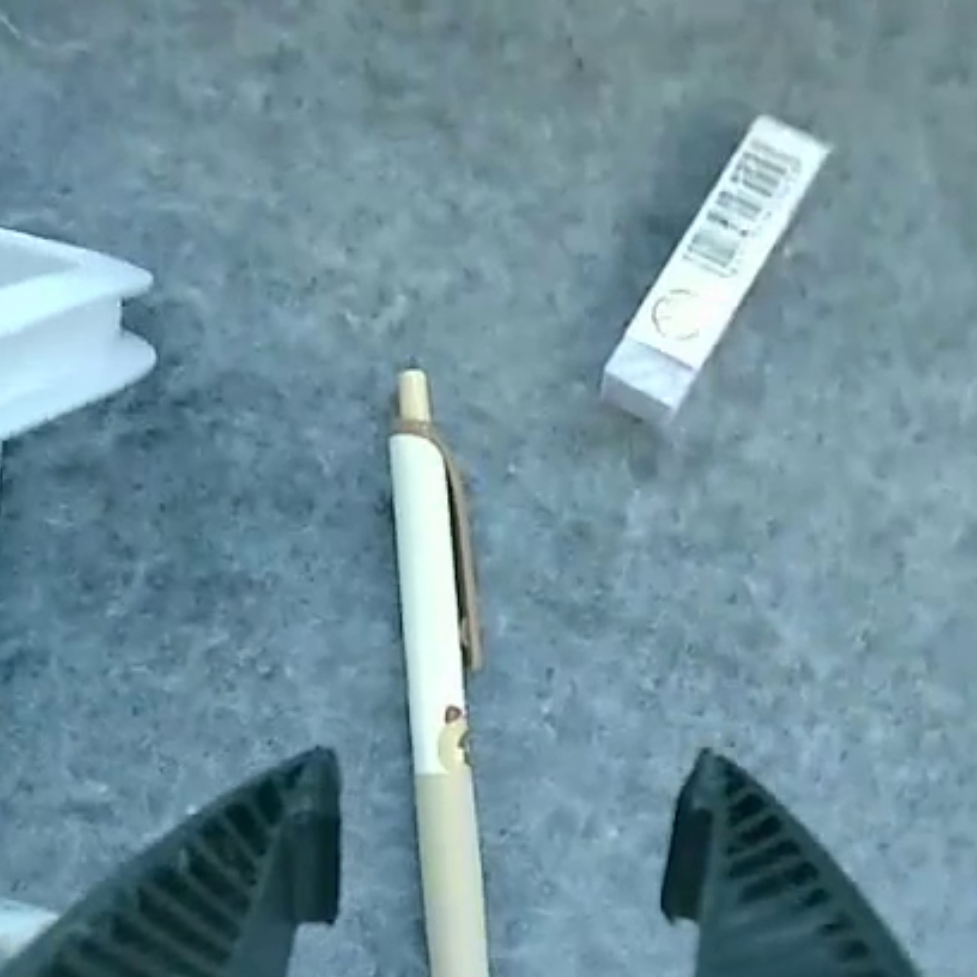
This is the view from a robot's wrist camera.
The true width of the small box near (x=714, y=233) is 1.5 centimetres.
The overall length of the small box near (x=714, y=233) works out to 6.0 centimetres.
From where the picture was taken, the pen near (x=427, y=721) is about 19.6 centimetres away.
Between the small box near (x=714, y=233) and the pen near (x=427, y=721), the distance is 10.4 centimetres.
